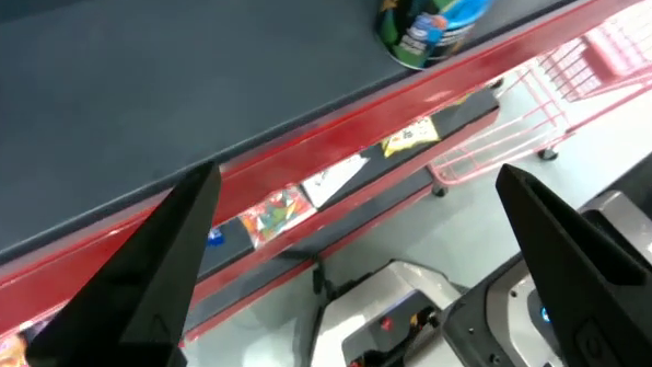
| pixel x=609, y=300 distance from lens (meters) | 0.073 |
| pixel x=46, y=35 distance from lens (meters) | 0.226 |
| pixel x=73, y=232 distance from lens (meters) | 0.189 |
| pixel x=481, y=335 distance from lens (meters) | 0.356 |
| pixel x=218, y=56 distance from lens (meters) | 0.241 |
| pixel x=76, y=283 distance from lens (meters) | 0.204 |
